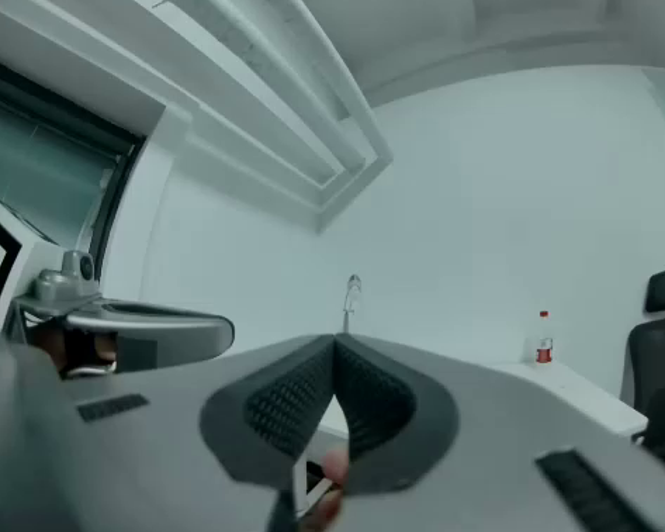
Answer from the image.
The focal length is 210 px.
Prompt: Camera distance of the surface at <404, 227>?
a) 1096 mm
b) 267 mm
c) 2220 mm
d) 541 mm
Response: a) 1096 mm

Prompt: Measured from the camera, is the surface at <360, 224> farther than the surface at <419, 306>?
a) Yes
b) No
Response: a) Yes

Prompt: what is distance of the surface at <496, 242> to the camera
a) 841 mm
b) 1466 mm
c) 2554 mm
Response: a) 841 mm

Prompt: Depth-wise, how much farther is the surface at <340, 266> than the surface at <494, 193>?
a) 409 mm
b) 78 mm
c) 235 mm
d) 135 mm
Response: a) 409 mm

